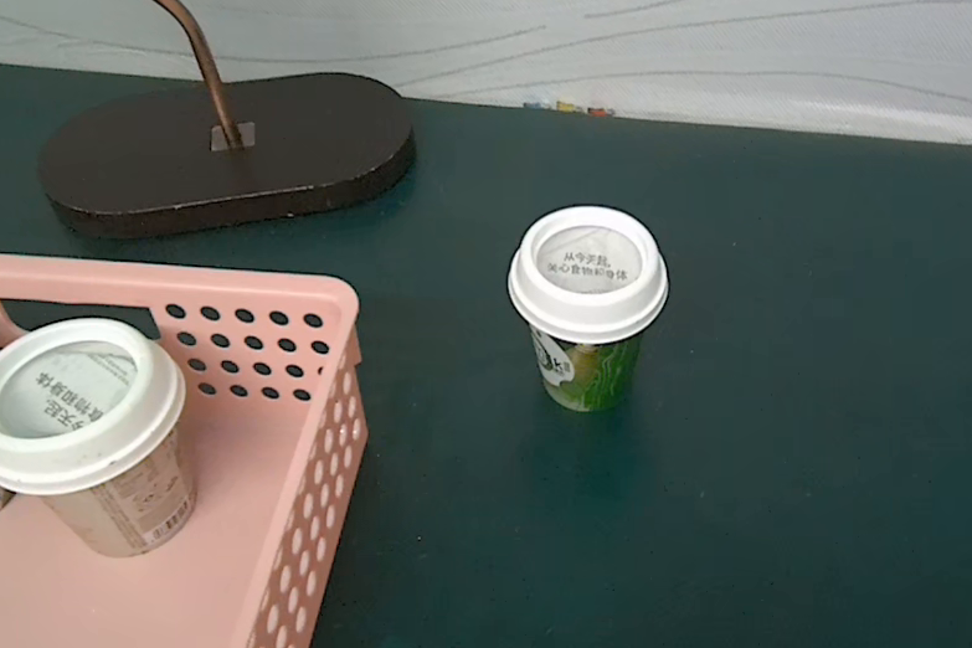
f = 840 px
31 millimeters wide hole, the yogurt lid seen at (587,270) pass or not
nope
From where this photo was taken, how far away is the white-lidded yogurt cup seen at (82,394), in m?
0.327 meters
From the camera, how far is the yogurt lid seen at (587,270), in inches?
15.1 inches
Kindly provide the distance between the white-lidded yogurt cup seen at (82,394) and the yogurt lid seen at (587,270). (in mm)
212 millimeters
